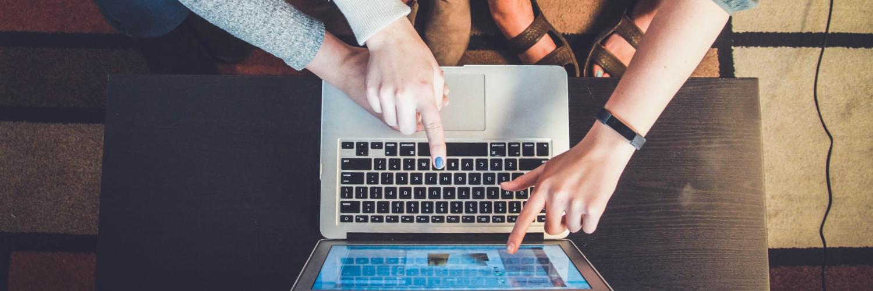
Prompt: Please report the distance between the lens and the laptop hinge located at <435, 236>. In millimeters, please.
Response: The depth is 690mm.

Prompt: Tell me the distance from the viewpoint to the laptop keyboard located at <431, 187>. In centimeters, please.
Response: Around 67.2cm.

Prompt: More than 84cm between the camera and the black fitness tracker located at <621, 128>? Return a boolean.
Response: False

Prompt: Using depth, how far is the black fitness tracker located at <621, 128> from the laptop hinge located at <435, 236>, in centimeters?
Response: Just about 26.3cm.

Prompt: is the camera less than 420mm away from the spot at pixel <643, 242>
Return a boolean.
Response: False

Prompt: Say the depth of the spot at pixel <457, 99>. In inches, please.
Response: The camera is 27.1in from the spot at pixel <457, 99>.

